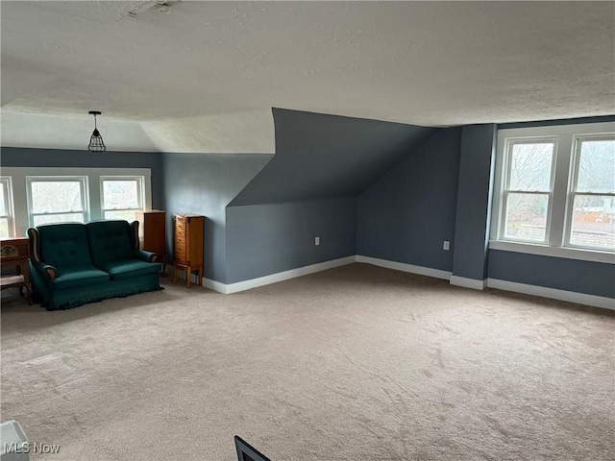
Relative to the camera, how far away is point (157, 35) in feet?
5.79

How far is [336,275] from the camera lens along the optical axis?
607 centimetres

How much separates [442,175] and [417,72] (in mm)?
3631

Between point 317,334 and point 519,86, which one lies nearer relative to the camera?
point 519,86

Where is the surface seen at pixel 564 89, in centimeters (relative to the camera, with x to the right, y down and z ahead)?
(175, -96, 290)

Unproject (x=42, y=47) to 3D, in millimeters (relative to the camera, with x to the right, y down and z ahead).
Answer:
(-1216, -841, 1959)

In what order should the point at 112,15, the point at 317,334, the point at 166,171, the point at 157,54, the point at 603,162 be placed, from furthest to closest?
the point at 166,171 > the point at 603,162 > the point at 317,334 > the point at 157,54 > the point at 112,15

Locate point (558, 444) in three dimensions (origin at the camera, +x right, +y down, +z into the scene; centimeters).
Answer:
(143, 122, 243)

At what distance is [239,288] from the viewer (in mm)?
5254

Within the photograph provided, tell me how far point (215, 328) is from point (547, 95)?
337 centimetres

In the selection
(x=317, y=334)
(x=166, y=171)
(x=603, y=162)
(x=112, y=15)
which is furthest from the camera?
(x=166, y=171)

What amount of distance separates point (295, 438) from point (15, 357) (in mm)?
2424

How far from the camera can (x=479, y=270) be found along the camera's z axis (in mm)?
5379

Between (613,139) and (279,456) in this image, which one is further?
(613,139)

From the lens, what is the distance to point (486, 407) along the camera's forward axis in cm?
279

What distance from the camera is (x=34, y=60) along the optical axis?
220 cm

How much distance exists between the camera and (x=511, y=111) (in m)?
3.97

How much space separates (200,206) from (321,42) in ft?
12.8

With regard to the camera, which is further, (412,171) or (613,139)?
(412,171)

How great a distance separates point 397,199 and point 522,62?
4.15 metres

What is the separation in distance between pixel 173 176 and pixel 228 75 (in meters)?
3.64

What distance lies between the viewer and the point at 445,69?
7.54 ft

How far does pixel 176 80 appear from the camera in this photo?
8.60ft
